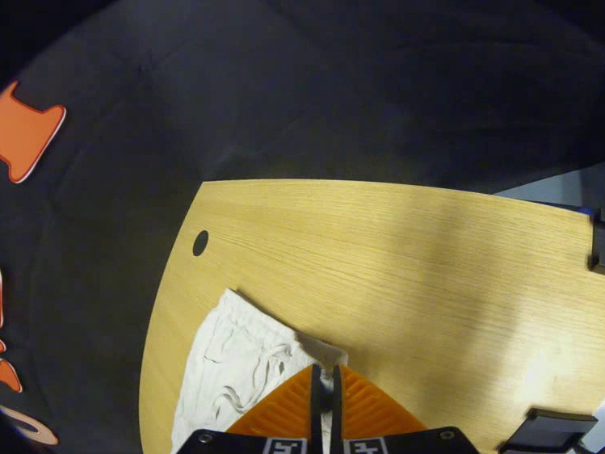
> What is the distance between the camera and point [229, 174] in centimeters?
59.2 cm
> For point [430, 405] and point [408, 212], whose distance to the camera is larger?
Point [408, 212]
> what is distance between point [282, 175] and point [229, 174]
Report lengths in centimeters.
12.9 cm
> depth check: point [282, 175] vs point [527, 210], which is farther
Point [282, 175]
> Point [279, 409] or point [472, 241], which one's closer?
Point [279, 409]
